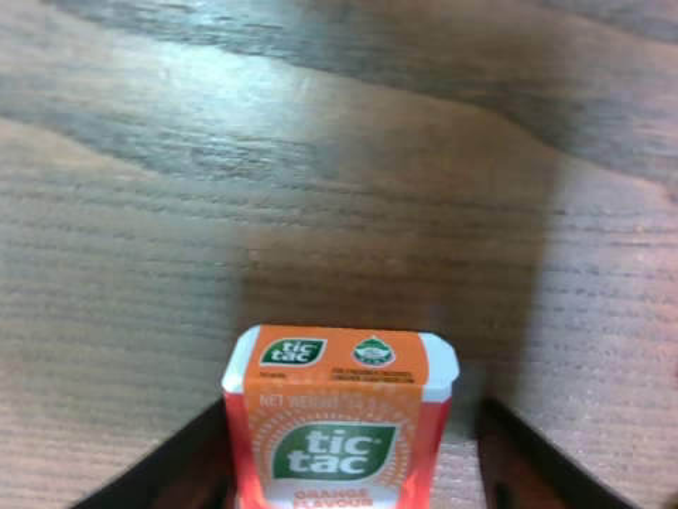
Question: Please tell me the depth of the spot at pixel (191, 84) as seen from the camera.
1. 6.9 centimeters
2. 3.6 centimeters
3. 1.9 centimeters
Answer: 1

Question: Checking: how far is the spot at pixel (185, 161) from my camera right now?
1. 7.3 centimeters
2. 13.9 centimeters
Answer: 1

Question: Not the pixel distance, the real one: how far is the spot at pixel (298, 200) from the spot at pixel (263, 211)?
Answer: 0.6 centimeters

Question: Along the viewing direction, how far away is the spot at pixel (60, 219)?
1. 4.2 centimeters
2. 27.1 centimeters
3. 7.9 centimeters
4. 14.6 centimeters
Answer: 3

Question: How far does the spot at pixel (273, 178) lie from the point of view of this shot?
1. 3.7 centimeters
2. 7.4 centimeters
Answer: 2

